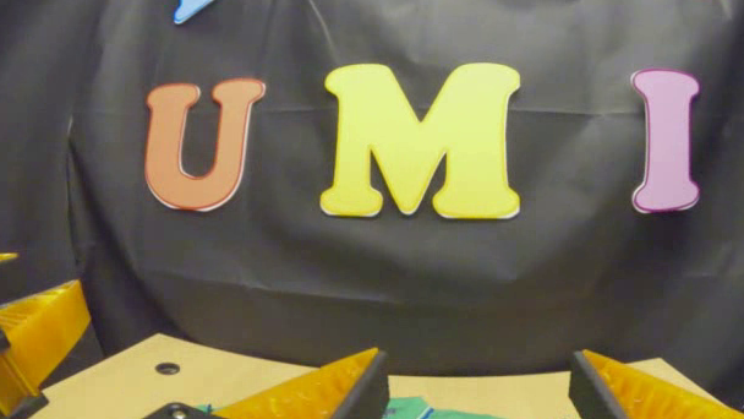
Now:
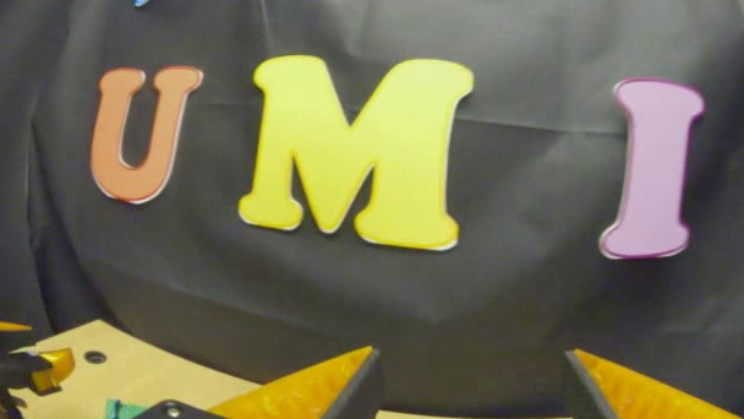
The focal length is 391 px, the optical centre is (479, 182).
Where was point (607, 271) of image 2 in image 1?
[639, 225]
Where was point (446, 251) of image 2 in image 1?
[511, 218]
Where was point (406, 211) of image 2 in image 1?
[476, 188]
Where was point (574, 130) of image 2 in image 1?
[602, 113]
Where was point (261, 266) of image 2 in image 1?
[344, 252]
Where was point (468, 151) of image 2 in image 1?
[521, 135]
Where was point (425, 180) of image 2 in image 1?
[489, 162]
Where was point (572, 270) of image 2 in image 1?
[613, 224]
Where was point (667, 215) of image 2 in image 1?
[681, 176]
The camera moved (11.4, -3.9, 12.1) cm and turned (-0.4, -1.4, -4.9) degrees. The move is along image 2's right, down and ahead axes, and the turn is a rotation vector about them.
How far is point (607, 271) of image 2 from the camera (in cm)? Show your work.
In image 1: (639, 225)
Lens distortion: too large to triangulate
Depth by eye ≈ 55.3 cm
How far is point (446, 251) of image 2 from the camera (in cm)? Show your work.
In image 1: (511, 218)
Lens distortion: too large to triangulate
Depth by eye ≈ 54.5 cm
